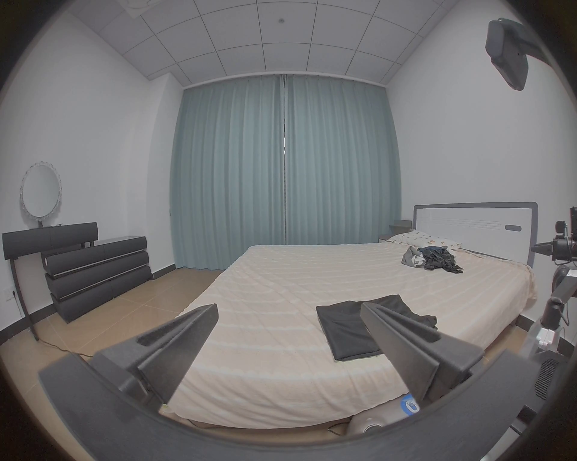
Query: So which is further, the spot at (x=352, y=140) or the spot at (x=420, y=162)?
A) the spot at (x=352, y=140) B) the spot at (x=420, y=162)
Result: A
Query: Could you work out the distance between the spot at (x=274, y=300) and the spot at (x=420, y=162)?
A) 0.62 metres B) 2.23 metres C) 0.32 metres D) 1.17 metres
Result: B
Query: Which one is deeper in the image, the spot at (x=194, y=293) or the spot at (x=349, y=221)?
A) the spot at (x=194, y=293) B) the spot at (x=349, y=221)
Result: B
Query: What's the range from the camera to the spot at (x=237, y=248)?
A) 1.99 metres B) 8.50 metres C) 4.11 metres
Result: A
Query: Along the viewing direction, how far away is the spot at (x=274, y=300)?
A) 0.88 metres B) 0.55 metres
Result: B
